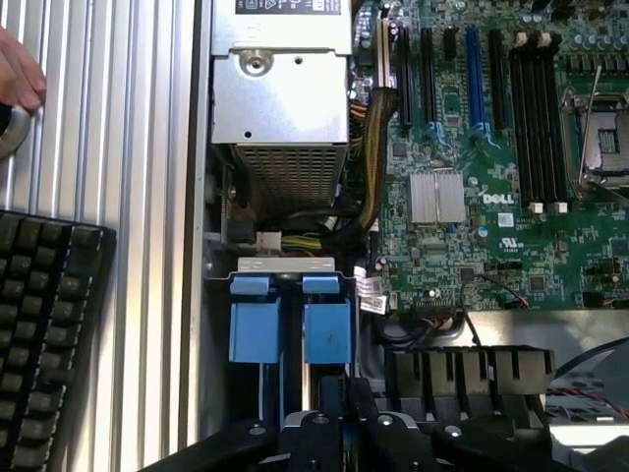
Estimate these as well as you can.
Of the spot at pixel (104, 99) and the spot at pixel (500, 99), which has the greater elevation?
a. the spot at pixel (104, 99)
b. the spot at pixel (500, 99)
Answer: b
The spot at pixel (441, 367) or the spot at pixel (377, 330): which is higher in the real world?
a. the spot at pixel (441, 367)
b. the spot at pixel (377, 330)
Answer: a
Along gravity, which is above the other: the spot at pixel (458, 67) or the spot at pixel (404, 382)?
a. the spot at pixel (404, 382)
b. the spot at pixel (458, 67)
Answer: a
